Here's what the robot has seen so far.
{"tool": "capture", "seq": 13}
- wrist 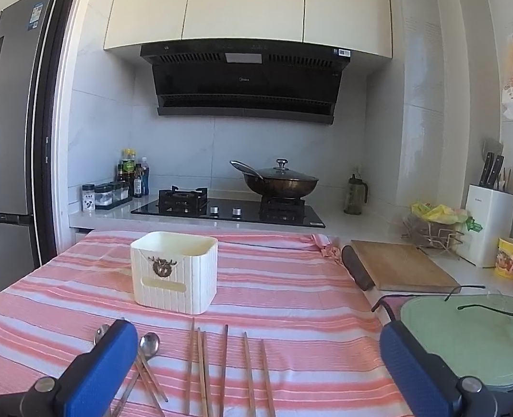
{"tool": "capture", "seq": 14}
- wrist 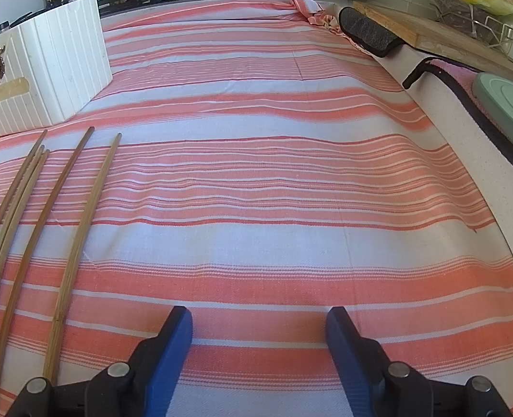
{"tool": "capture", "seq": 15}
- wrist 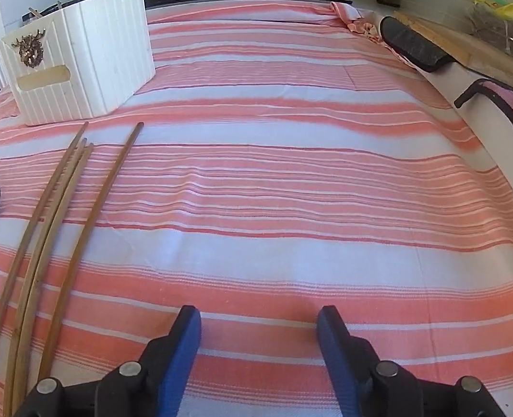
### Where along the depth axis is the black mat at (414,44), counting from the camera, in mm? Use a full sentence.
The picture puts the black mat at (414,44) at a depth of 320 millimetres.

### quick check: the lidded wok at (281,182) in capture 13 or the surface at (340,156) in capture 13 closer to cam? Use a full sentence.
From the camera's viewpoint, the closer of the lidded wok at (281,182) in capture 13 and the surface at (340,156) in capture 13 is the lidded wok at (281,182) in capture 13.

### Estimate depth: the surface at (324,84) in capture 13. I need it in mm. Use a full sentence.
Measured from the camera, the surface at (324,84) in capture 13 is 1254 millimetres away.

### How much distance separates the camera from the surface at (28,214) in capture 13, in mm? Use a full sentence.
The z-distance from the camera to the surface at (28,214) in capture 13 is 949 millimetres.

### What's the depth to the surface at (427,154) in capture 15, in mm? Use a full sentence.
From the lens, the surface at (427,154) in capture 15 is about 195 millimetres away.

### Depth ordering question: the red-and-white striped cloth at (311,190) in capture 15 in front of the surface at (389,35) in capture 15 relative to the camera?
Yes.

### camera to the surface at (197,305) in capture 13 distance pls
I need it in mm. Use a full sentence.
Relative to the camera, the surface at (197,305) in capture 13 sits at a depth of 534 millimetres.

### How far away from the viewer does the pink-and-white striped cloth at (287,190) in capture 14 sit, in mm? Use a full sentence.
The pink-and-white striped cloth at (287,190) in capture 14 is at a depth of 171 millimetres.

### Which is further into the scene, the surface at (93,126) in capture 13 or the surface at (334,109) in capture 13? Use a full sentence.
Comparing the surface at (334,109) in capture 13 and the surface at (93,126) in capture 13, the more distant object is the surface at (334,109) in capture 13.

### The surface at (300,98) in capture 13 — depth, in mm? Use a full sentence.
As far as I can tell, the surface at (300,98) in capture 13 is 1312 millimetres from the camera.

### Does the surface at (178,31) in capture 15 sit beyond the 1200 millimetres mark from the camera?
No.

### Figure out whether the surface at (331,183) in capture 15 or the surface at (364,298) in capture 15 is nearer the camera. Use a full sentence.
From the camera's viewpoint, the closer of the surface at (364,298) in capture 15 and the surface at (331,183) in capture 15 is the surface at (364,298) in capture 15.

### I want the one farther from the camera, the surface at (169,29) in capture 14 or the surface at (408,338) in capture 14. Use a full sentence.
Between the surface at (169,29) in capture 14 and the surface at (408,338) in capture 14, the greater distance from the camera belongs to the surface at (169,29) in capture 14.

